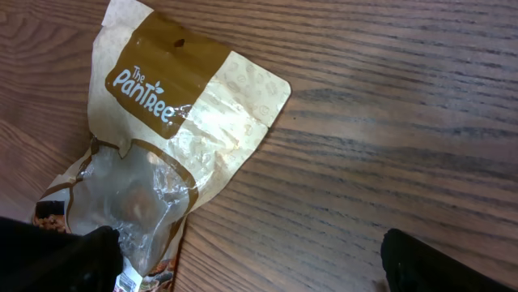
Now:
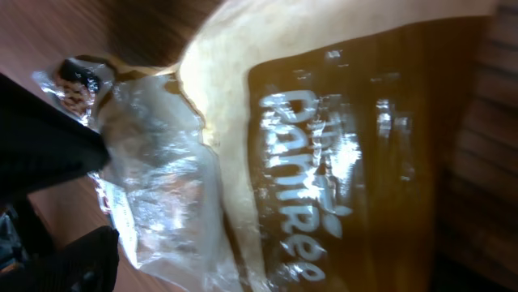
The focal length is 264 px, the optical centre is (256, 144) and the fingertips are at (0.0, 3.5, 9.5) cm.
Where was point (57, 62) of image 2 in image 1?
[33, 208]
